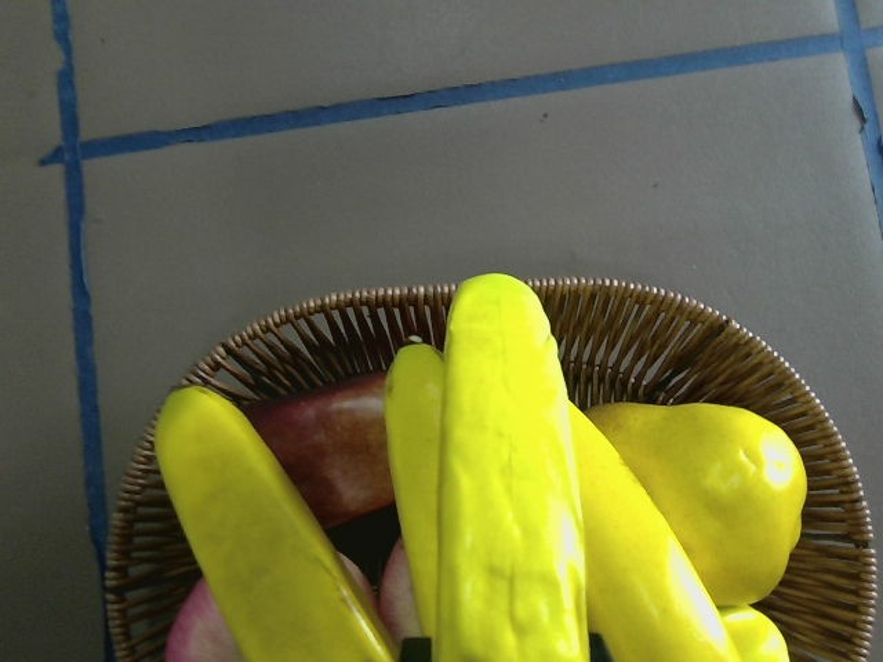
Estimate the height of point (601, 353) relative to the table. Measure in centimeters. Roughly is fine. Approximately 2 cm
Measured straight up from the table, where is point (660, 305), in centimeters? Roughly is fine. Approximately 4 cm
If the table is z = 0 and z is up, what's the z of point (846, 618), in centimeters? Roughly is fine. Approximately 4 cm
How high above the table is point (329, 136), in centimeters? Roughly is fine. Approximately 0 cm
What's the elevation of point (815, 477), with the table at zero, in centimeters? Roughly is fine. Approximately 3 cm
